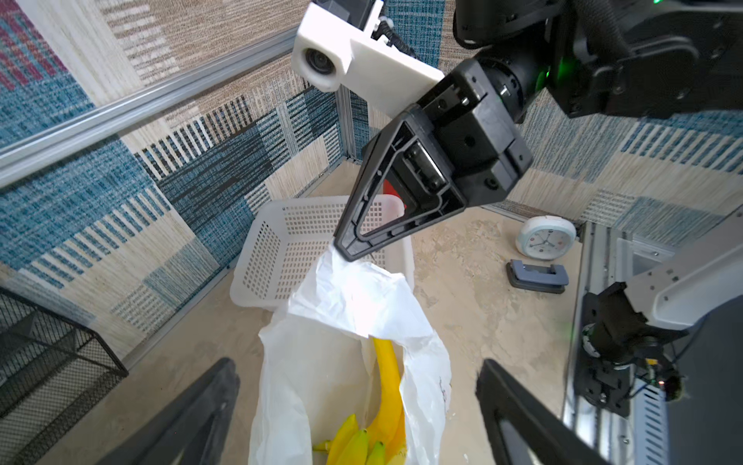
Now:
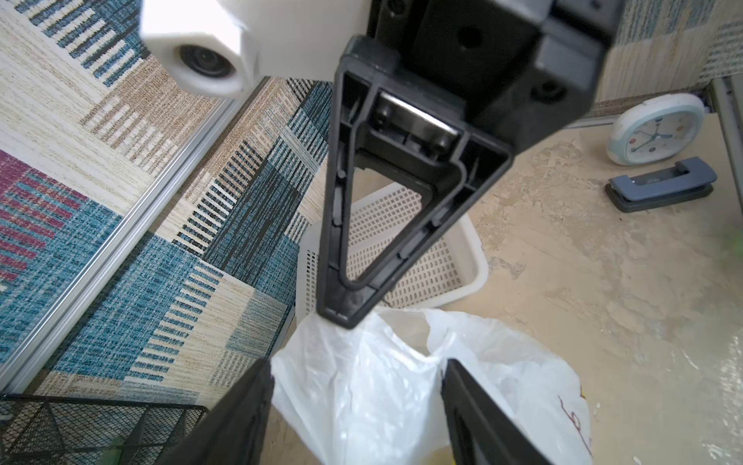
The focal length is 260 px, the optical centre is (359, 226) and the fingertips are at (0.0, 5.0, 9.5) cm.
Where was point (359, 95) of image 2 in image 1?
[404, 135]
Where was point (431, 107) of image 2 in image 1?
[438, 162]
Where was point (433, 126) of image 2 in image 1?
[435, 172]
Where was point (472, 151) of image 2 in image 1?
[448, 194]
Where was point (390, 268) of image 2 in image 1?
[382, 238]
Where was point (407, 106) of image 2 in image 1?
[427, 155]
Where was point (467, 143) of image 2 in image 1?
[447, 189]
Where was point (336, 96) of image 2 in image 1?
[393, 129]
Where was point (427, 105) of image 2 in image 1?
[436, 160]
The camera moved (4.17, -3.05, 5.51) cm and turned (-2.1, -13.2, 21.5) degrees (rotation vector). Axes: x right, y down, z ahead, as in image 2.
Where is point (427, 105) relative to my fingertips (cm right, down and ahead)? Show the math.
In image 1: (436, 160)
Lens distortion: small, but non-square pixels can throw off triangulation
Depth ≈ 8.1 cm
Right of the camera ≈ 2.1 cm
Down from the camera ≈ -3.5 cm
Offset = (right, down, depth) − fingertips = (2.1, -3.5, 8.1) − (0.0, 5.0, 9.5) = (2.1, -8.5, -1.4) cm
Between the fingers? no
